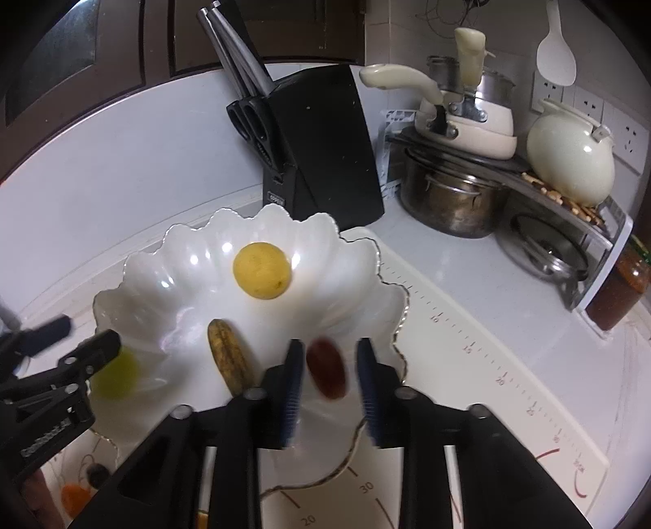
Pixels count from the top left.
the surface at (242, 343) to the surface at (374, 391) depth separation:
14.3 cm
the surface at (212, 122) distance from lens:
25.5 cm
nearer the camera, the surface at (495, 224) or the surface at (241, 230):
the surface at (241, 230)
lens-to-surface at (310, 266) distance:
25.8 cm
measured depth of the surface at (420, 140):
32.0 cm
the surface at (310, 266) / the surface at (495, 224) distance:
32.1 cm
